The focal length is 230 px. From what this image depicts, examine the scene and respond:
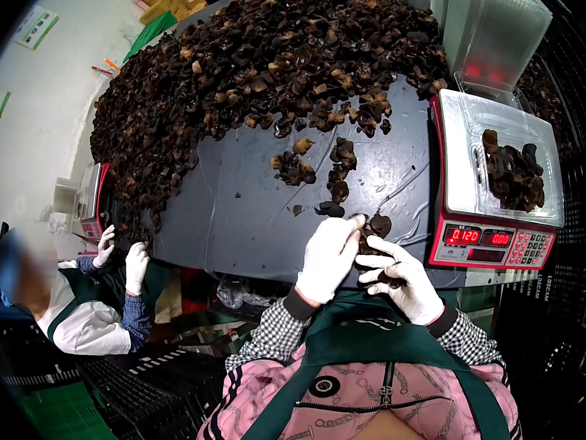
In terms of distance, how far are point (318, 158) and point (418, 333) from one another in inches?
14.41

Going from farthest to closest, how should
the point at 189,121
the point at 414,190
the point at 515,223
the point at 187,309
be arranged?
the point at 187,309 → the point at 189,121 → the point at 414,190 → the point at 515,223

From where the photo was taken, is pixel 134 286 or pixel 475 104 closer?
pixel 475 104

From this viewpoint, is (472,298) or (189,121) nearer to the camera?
(189,121)

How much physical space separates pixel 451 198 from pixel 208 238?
0.50 m

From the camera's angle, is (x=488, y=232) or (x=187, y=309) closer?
(x=488, y=232)

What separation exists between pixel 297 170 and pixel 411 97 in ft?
1.01

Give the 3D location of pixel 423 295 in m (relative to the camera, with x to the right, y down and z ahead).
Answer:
(0.190, 0.112, 0.275)

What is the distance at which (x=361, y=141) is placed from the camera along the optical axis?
1.381ft

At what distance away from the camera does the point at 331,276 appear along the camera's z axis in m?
0.33

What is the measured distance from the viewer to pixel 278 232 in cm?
46.2

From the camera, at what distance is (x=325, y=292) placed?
0.33m

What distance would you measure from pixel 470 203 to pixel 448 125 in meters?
0.13

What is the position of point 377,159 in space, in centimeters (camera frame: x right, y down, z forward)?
(16.5, -12.0, 40.8)

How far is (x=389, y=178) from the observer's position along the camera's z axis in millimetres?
398

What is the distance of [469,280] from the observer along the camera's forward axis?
0.33 metres

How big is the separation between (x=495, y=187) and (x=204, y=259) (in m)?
0.61

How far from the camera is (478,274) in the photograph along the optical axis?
1.052 feet

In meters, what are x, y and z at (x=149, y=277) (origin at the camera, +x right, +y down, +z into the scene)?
(-0.571, 0.226, 0.738)

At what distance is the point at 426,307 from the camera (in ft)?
0.89

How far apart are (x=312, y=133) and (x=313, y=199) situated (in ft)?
0.47

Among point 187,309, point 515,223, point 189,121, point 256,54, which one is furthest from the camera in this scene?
point 187,309

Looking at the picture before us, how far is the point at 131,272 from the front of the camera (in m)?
0.54
